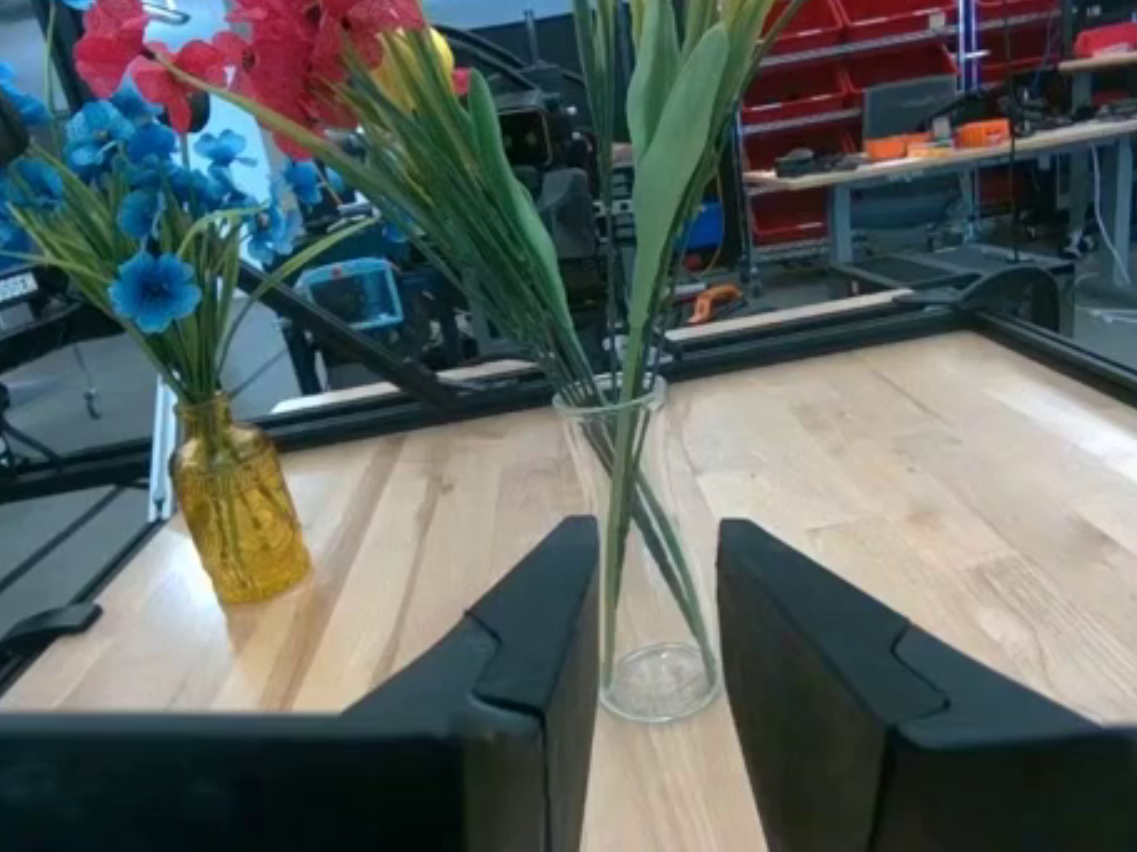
Comparing the dark flower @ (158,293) and the yellow vase, the physically smaller object is the dark flower.
The yellow vase is the target; the vertical direction the dark flower needs to travel in the image is down.
Answer: to be horizontally centred in the photo, the yellow vase moves right.
